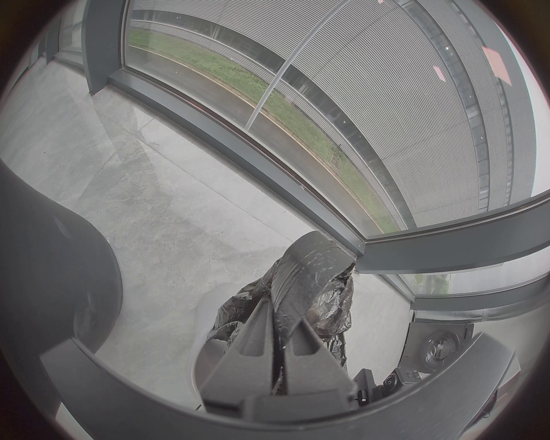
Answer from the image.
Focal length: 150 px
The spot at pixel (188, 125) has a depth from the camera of 0.357 m.
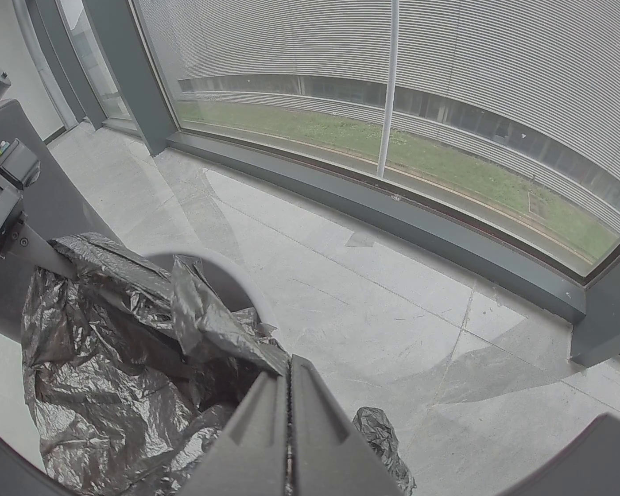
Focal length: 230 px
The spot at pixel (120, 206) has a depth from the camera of 0.570 m.
